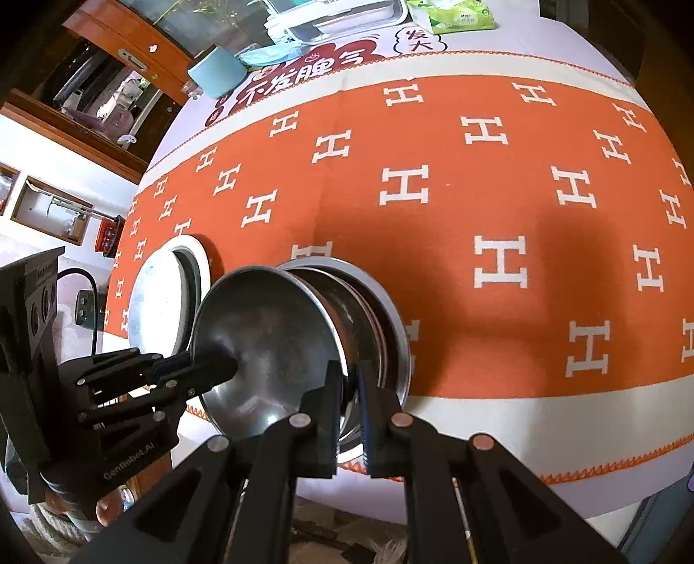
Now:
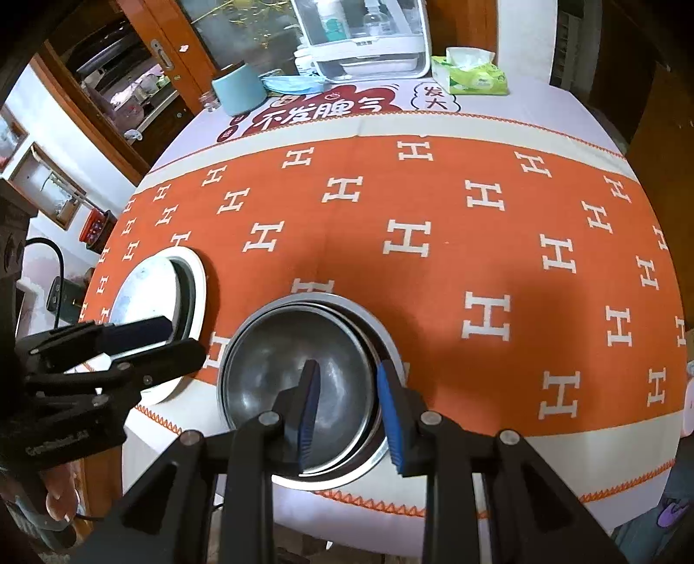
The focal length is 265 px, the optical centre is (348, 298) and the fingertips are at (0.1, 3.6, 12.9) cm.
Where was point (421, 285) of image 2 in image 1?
[424, 233]
